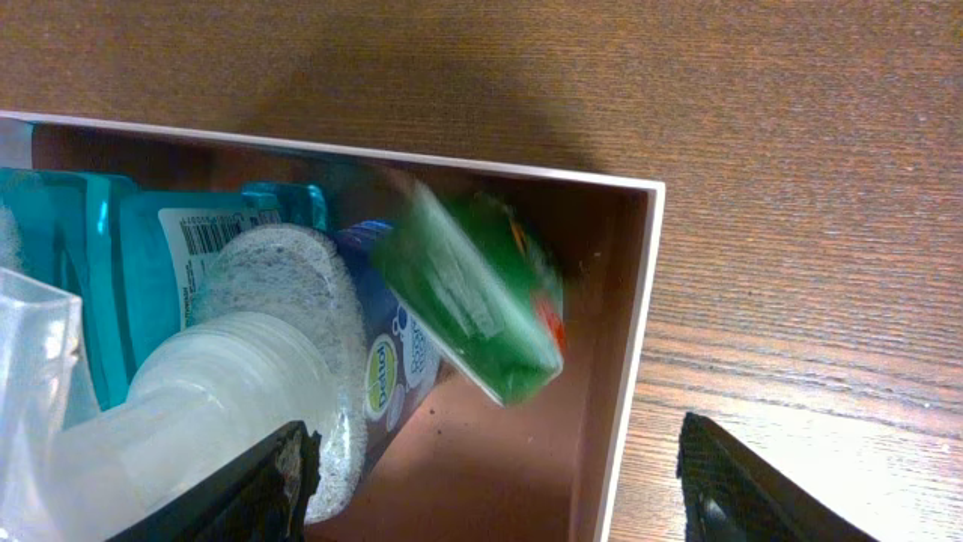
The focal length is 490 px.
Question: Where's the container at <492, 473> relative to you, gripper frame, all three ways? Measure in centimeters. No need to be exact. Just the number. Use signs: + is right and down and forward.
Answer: [+1, +11, +9]

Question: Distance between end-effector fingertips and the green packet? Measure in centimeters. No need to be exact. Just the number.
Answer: 5

